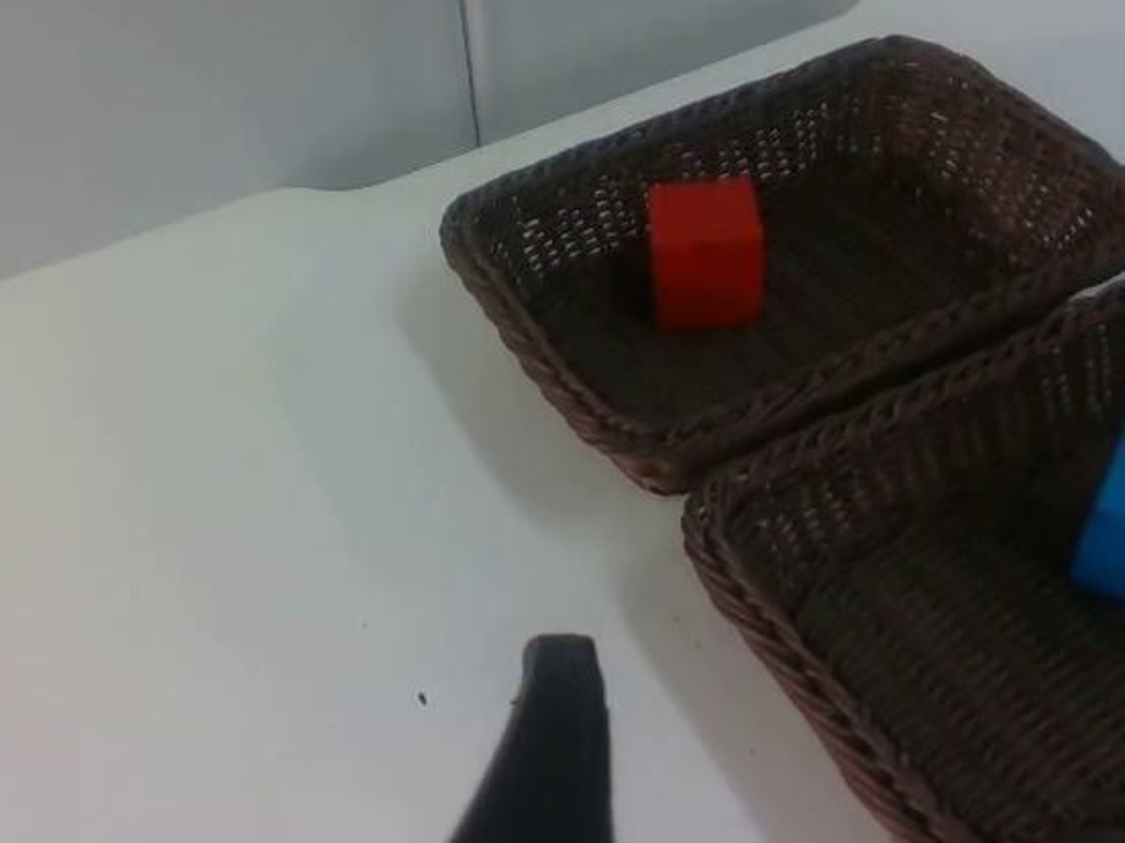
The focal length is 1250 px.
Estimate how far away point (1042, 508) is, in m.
0.518
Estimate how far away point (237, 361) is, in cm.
63.9
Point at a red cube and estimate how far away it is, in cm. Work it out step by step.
Pixel: (706, 231)
Endpoints: (703, 182), (711, 324)
Span in pixels = sqrt((711 - 703)^2 + (324 - 182)^2) = 142 px
Real span ≈ 6.7 cm
Depth = focal length * real span / span in pixels = 1250 * 6.7 / 142 = 59.0 cm
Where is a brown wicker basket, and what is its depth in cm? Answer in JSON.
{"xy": [936, 210], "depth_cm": 64.1}
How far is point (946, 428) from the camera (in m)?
0.506
